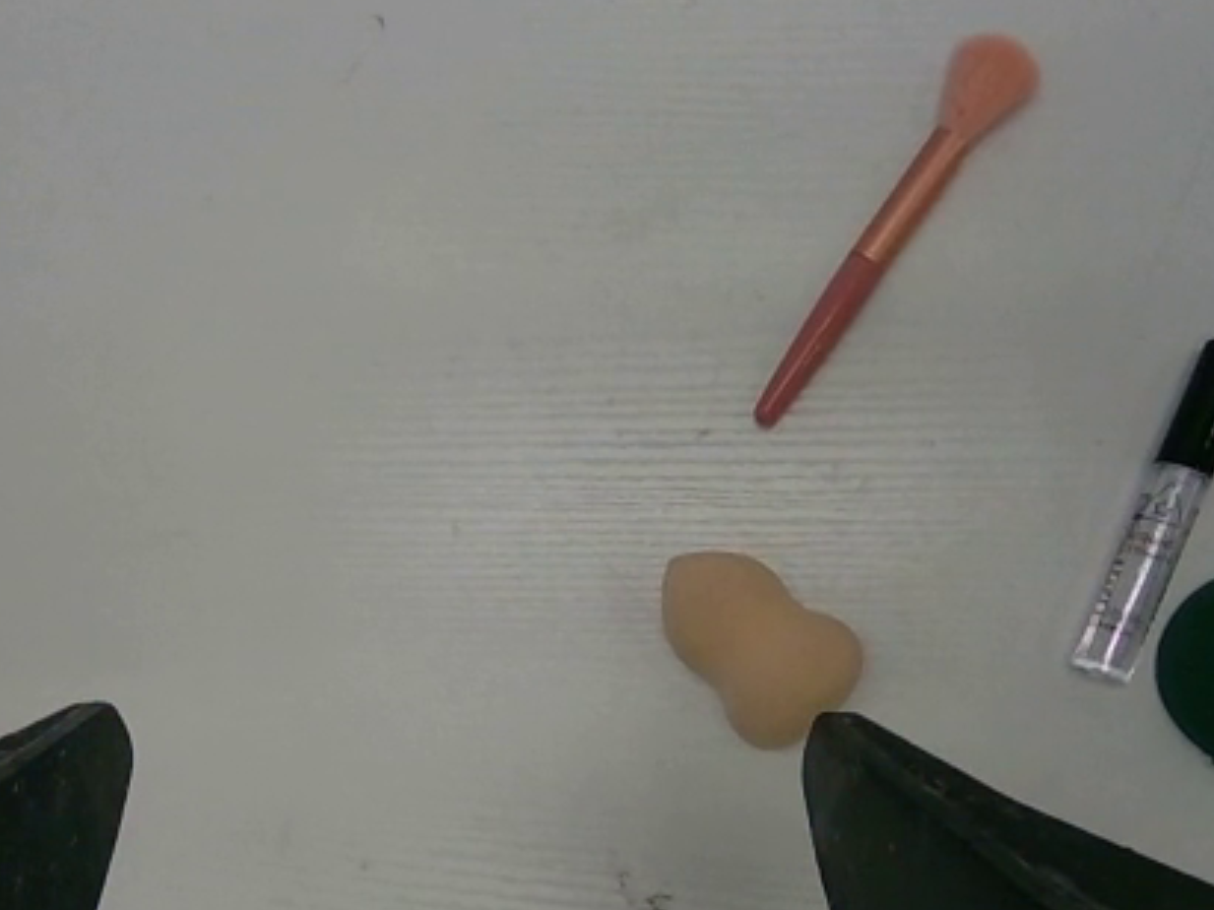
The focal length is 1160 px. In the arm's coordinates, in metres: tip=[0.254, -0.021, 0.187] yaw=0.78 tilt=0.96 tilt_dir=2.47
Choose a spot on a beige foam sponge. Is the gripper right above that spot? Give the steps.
Beige foam sponge: pixel (778, 660)
Where the gripper would land: (598, 701)
Gap right in the image ≈ 0.047 m
Gap up in the image ≈ 0.011 m
Image right, in the arm's axes = (cos(yaw), sin(yaw)) = (cos(0.78), sin(0.78)) = (0.711, 0.703)
Image up, in the arm's axes = (-sin(yaw), cos(yaw)) = (-0.703, 0.711)
Move = gap right * image right + gap up * image up = 0.047 * (0.711, 0.703) + 0.011 * (-0.703, 0.711) = (0.026, 0.041) m
Target = tip + move = (0.254, -0.021) + (0.026, 0.041) = (0.280, 0.020) m
Distance to move = sqrt(0.026^2 + 0.041^2) = 0.049 m
Lined up (within 0.02 m)? 0.049 >= 0.02, so no
